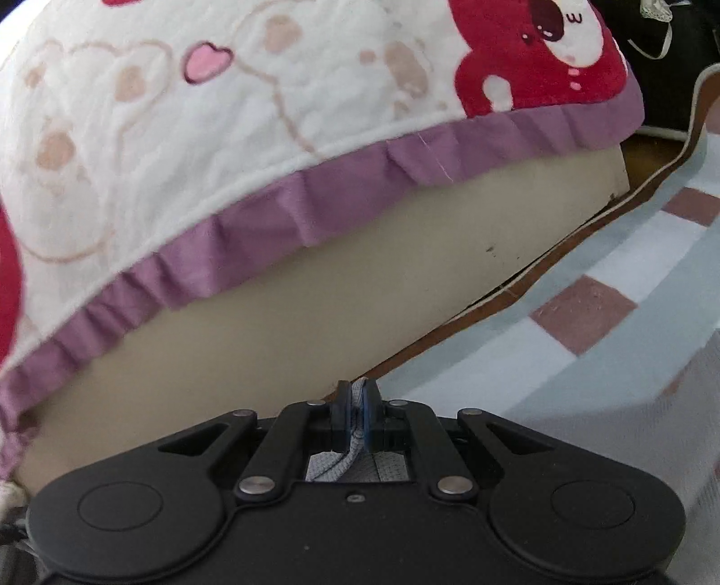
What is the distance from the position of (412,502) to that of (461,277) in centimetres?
25.7

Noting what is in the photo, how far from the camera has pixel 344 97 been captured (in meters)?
0.192

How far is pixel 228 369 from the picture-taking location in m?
0.290

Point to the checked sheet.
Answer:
(580,314)

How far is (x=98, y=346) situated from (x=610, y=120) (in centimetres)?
53.2

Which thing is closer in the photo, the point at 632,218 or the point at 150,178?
the point at 150,178

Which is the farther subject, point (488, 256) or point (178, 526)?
point (488, 256)

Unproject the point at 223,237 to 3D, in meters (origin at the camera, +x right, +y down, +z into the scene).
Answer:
(-0.086, -0.052, 0.207)

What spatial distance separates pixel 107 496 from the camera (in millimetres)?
45

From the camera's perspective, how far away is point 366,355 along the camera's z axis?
1.002 ft

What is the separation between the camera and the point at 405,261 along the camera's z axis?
0.272 m

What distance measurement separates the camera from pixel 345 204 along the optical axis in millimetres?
214

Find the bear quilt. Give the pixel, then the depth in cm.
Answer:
(225, 112), 18.6 cm

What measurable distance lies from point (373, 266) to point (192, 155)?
6.41 inches

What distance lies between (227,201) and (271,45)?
0.119 m

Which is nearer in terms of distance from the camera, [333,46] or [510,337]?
[333,46]

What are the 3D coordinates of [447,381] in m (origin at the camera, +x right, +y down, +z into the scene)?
(0.072, 0.051, 0.251)

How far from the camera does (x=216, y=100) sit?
0.598ft

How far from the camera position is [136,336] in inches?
10.24
